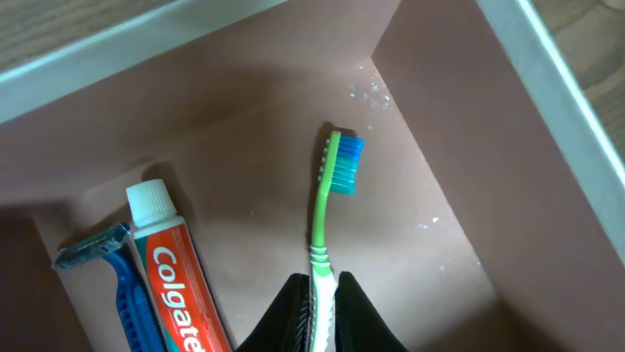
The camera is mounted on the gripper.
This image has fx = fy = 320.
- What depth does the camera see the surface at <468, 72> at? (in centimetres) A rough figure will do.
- The depth is 11 cm.
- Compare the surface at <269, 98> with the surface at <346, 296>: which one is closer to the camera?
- The nearer one is the surface at <346, 296>.
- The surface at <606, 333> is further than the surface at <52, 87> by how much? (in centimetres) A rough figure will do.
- Roughly 3 cm.
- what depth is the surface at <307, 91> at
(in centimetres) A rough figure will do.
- 17 cm.
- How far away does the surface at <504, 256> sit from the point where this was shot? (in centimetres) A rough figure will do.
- It's about 14 cm away.
